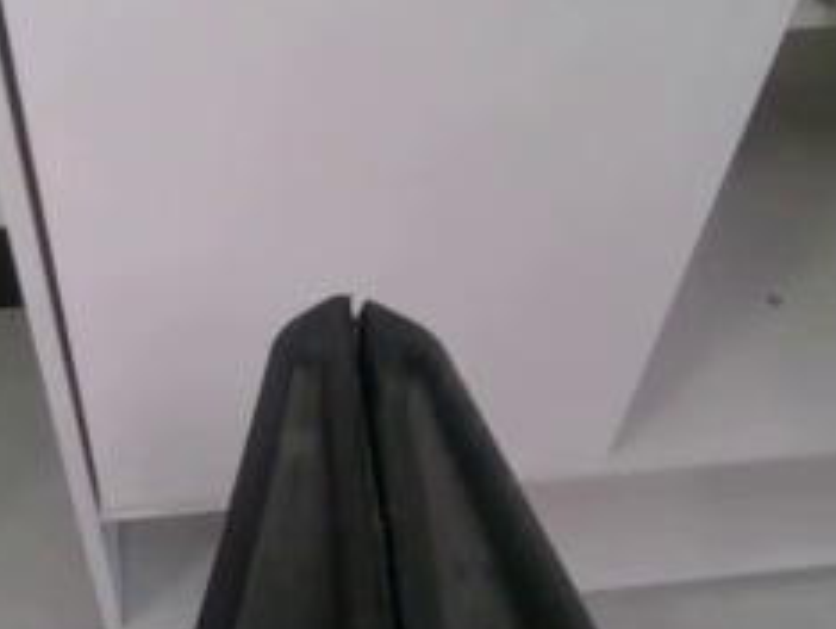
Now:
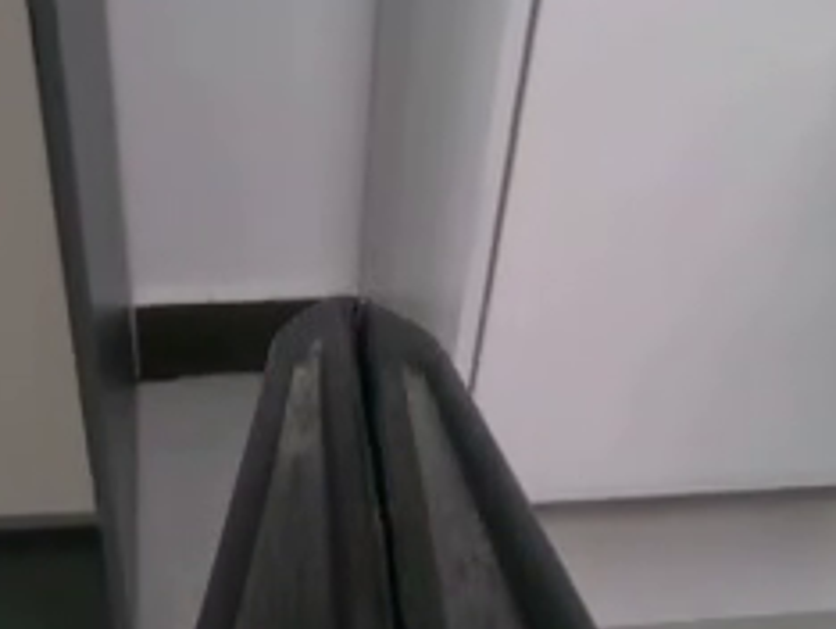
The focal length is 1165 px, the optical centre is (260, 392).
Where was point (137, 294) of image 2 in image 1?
out of view
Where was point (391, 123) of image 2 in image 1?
hidden
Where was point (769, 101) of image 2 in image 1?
[372, 77]
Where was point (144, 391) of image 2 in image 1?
out of view
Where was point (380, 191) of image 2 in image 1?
hidden
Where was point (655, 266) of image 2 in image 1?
[275, 269]
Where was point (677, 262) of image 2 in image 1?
[302, 264]
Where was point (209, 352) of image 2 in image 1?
out of view
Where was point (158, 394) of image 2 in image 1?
out of view
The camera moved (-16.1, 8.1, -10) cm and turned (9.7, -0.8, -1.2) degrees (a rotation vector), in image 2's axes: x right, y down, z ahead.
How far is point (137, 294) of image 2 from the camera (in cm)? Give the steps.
Same point in image 1: out of view, so can't triangulate
Depth ≈ 78.7 cm
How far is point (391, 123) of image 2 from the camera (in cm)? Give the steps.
Same point in image 1: hidden, so can't triangulate
Depth ≈ 64.5 cm
